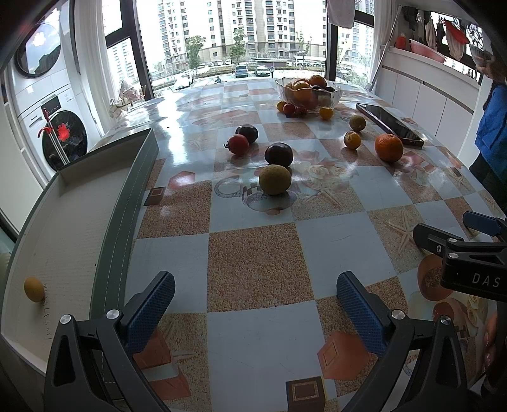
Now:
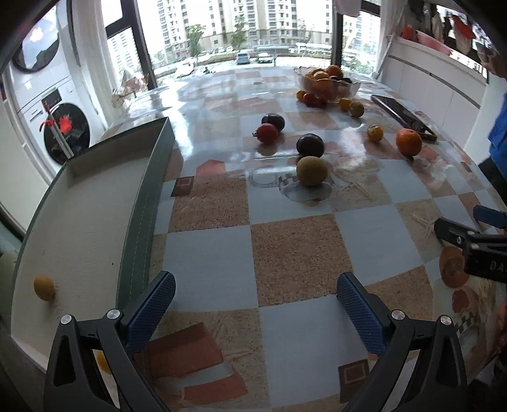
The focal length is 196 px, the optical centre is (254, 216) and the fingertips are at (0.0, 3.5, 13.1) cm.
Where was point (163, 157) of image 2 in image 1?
[145, 167]
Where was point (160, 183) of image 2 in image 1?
[141, 192]
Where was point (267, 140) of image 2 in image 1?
[238, 151]
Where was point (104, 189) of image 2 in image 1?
[91, 197]
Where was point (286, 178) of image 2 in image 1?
[250, 187]
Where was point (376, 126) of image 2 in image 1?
[353, 133]
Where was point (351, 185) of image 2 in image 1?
[318, 193]
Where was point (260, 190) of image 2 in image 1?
[224, 199]
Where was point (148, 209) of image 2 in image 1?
[127, 215]
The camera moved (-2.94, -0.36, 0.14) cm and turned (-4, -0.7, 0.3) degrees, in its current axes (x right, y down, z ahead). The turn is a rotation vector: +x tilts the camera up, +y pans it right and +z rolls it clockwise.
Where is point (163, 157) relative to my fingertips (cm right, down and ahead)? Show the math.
Same point in image 1: (145, 167)
Lens distortion: too large to triangulate
Estimated depth ≈ 18.4 cm
Right of the camera ≈ -9.7 cm
Down from the camera ≈ -6.3 cm
Offset = (right, down, depth) − fingertips = (-9.7, -6.3, 18.4) − (0.0, 3.5, 13.1) = (-9.7, -9.8, 5.3) cm
Would the fingertips close on that exact spot? no
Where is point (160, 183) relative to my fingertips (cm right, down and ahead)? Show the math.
Same point in image 1: (141, 192)
Lens distortion: too large to triangulate
Estimated depth ≈ 17.1 cm
Right of the camera ≈ -9.1 cm
Down from the camera ≈ -3.2 cm
Offset = (right, down, depth) − fingertips = (-9.1, -3.2, 17.1) − (0.0, 3.5, 13.1) = (-9.1, -6.7, 4.0) cm
Would the fingertips close on that exact spot? no
